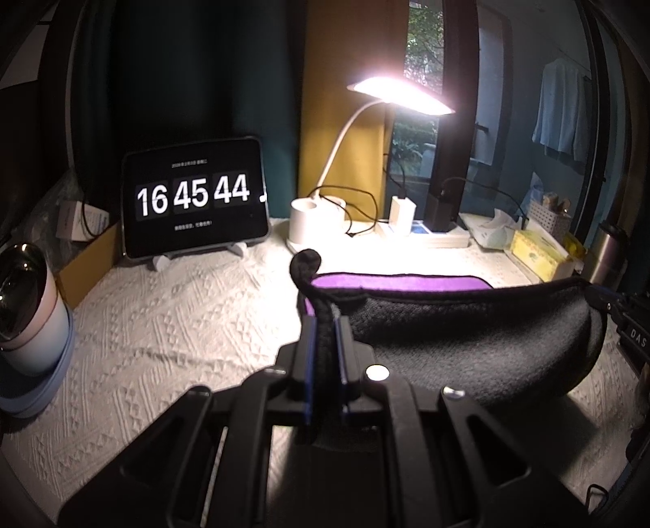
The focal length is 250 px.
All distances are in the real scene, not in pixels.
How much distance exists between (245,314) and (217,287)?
67mm

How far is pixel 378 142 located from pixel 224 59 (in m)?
0.304

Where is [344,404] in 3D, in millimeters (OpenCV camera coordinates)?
(7, 45, 69)

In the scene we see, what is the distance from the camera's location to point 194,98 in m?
0.319

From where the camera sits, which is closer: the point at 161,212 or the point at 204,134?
the point at 161,212

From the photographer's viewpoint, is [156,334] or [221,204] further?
[221,204]

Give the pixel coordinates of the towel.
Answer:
(467, 337)

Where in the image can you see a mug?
(29, 309)

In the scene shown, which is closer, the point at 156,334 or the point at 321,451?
the point at 321,451

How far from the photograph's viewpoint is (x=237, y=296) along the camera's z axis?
0.973 feet

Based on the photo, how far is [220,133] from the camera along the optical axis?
371mm

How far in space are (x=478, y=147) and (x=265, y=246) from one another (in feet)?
8.154

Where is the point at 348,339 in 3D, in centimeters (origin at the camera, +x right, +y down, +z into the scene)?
(1.0, 3.2, 10.0)

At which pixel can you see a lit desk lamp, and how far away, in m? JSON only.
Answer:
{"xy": [400, 96], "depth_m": 0.207}

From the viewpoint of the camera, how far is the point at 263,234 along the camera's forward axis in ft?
1.317

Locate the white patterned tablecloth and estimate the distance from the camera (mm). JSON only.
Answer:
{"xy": [171, 321], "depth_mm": 246}

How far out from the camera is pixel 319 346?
0.110m

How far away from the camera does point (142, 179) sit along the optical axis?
31.3 centimetres

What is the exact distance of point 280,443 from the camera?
15.4cm

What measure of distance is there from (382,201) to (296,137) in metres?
0.200

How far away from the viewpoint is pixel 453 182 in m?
0.542

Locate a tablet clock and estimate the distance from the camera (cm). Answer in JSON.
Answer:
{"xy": [195, 201], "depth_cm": 35.4}
